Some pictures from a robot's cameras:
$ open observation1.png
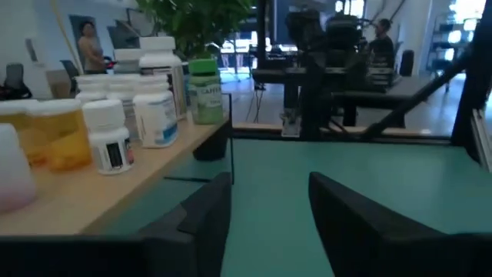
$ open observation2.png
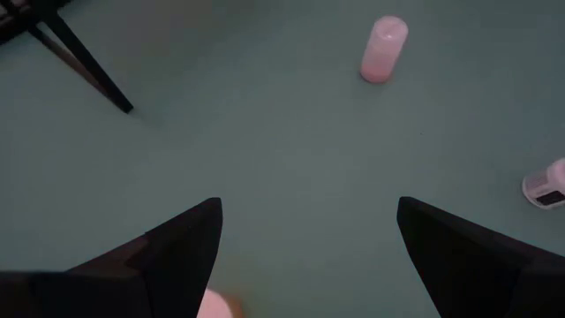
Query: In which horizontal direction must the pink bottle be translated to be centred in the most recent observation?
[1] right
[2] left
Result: 2
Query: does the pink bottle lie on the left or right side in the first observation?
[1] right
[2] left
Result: 2
